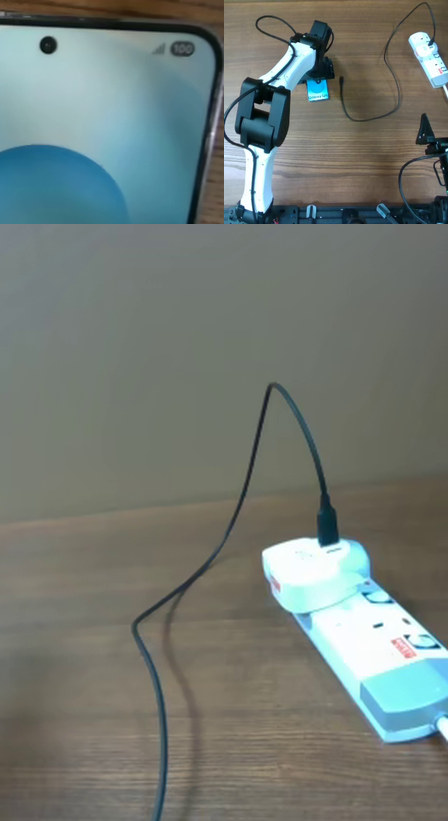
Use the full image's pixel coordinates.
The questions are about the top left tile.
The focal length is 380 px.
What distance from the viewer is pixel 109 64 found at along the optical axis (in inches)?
2.93

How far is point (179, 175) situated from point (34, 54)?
40 millimetres

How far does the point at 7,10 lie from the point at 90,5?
0.057ft

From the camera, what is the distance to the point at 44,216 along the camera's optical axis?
0.079 meters

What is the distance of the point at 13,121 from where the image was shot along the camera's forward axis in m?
0.073

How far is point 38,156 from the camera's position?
0.250 ft

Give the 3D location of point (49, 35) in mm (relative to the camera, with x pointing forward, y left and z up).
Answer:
(72, 12, 15)

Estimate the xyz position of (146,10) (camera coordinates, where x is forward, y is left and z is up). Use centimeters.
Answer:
(8.3, -0.7, 2.1)

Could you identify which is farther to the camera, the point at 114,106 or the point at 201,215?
the point at 201,215

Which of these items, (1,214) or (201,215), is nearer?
(1,214)

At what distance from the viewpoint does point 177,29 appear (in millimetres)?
77

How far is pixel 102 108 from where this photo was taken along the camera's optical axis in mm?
76

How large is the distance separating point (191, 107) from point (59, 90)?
27 millimetres

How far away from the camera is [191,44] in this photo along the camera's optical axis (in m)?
0.078

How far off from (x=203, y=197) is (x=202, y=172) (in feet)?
0.045

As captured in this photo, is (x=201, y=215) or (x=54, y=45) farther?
(x=201, y=215)

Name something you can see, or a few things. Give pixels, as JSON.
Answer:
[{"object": "small cyan-screened glass smartphone", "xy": [39, 189]}]

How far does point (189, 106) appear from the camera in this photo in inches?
3.15
